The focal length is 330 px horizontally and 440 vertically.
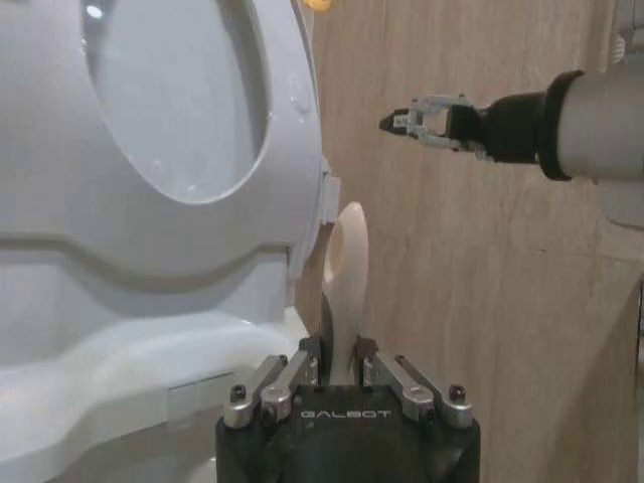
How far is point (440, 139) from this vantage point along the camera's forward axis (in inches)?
14.09

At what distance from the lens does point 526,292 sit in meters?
0.618

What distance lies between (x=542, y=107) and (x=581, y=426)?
490mm

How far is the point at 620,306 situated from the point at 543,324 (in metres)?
0.111

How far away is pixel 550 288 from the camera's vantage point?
0.591m

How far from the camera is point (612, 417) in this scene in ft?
1.745

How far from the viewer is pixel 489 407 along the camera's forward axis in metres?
0.655

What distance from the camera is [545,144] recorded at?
296mm

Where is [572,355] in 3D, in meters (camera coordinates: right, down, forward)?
(0.442, 0.147, 0.568)

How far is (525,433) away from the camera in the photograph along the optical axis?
24.14 inches

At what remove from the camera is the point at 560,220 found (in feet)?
1.907

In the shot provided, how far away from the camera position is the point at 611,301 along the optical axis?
0.533 m

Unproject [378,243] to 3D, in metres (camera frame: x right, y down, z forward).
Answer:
(0.148, -0.004, 0.847)

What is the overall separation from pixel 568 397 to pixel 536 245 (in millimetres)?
209

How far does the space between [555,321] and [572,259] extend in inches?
3.48

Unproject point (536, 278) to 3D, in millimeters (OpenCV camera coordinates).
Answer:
(405, 47, 607)
